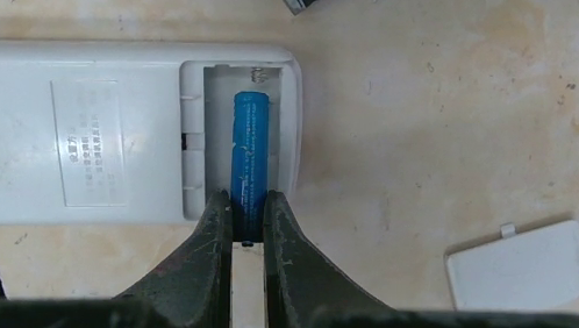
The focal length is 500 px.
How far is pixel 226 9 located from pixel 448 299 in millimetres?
135

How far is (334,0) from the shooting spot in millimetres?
146

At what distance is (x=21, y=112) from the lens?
0.131 meters

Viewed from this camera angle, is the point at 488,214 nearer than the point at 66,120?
No

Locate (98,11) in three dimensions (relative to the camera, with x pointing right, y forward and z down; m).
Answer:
(-0.055, 0.140, -0.044)

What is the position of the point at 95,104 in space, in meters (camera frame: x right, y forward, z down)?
(-0.053, 0.134, -0.016)

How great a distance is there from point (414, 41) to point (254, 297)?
0.106 m

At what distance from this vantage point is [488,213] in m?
0.183

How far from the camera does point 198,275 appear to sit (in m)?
0.087

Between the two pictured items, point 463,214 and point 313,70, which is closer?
point 313,70

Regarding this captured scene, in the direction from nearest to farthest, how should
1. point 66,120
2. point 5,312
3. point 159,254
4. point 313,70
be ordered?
point 5,312, point 66,120, point 313,70, point 159,254

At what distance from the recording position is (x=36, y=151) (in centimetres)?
13.6

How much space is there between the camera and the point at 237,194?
0.140 m

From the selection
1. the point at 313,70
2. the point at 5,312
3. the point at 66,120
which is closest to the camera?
the point at 5,312

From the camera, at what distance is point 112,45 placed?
13.4cm

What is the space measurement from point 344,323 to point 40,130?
125 mm

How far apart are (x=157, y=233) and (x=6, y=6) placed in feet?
0.278

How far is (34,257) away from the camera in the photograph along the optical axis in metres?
0.170

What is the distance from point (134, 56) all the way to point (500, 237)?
0.142m

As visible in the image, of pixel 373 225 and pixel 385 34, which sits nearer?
pixel 385 34

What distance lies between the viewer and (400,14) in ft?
0.493

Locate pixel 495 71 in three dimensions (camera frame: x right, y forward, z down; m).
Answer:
(0.065, 0.161, -0.030)

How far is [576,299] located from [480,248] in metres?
0.053
